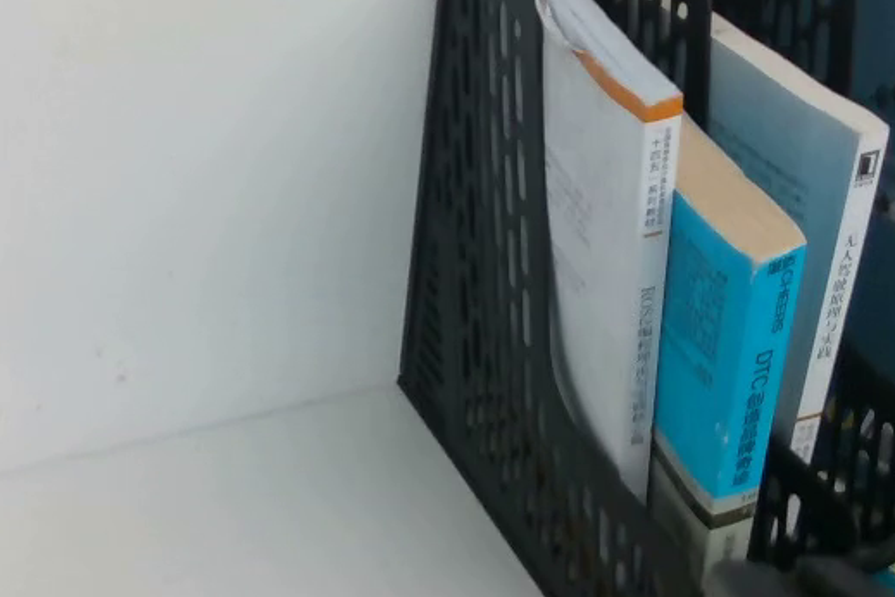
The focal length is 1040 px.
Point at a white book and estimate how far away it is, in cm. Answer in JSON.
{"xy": [802, 142], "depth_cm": 40.5}
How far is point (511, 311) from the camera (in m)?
0.492
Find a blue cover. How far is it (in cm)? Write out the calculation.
Pixel: (730, 309)
Opposite edges: (662, 349), (783, 366)
Size in the image = sqrt((783 - 662)**2 + (366 - 349)**2) = 122 px
Physical size ~ 4.7 cm
Depth = focal length * physical size / size in the image = 1040 * 4.7 / 122 = 40.1 cm
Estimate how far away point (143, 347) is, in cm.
54.7
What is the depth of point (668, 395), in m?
0.419
